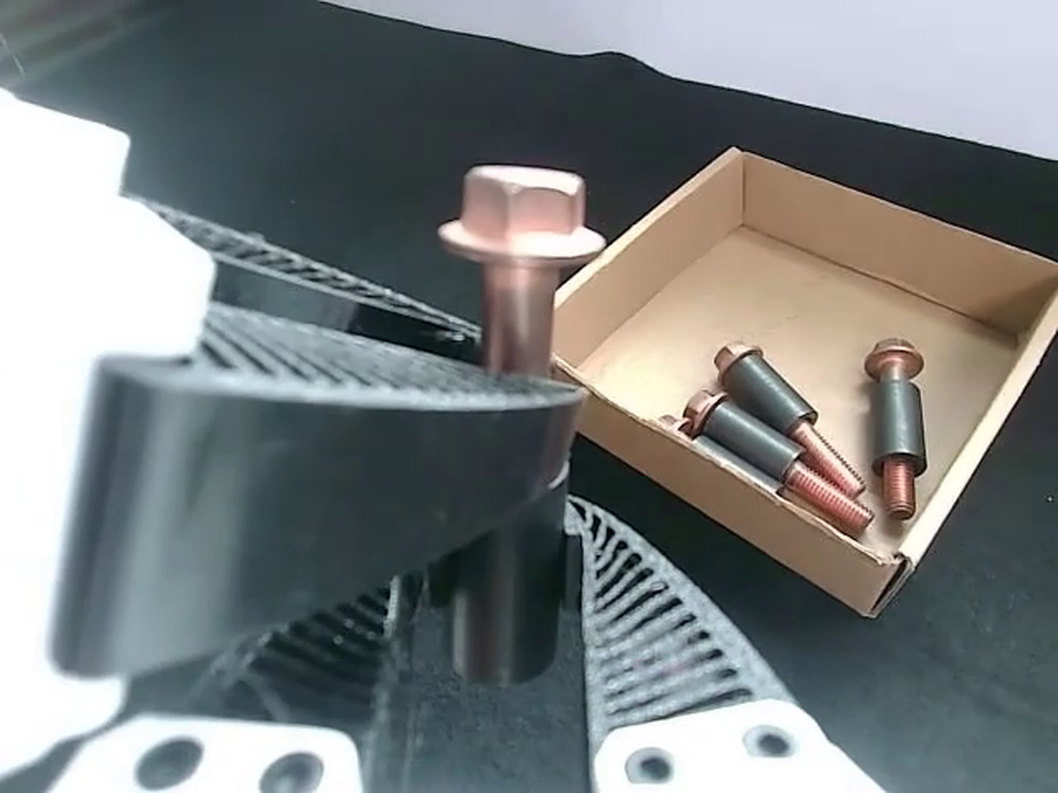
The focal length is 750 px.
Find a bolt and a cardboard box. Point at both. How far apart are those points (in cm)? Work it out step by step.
Bolt: pixel (751, 379), depth ~ 28.6 cm
Cardboard box: pixel (772, 256), depth ~ 35.8 cm
Offset across the image ~ 6.7 cm
Depth offset = 35.8 - 28.6 = 7.2 cm
Total distance = sqrt(offset across the image**2 + depth offset**2) = sqrt(6.7**2 + 7.2**2) = 9.8 cm
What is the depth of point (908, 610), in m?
0.246
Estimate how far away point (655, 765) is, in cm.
7.6
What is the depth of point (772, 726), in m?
0.079
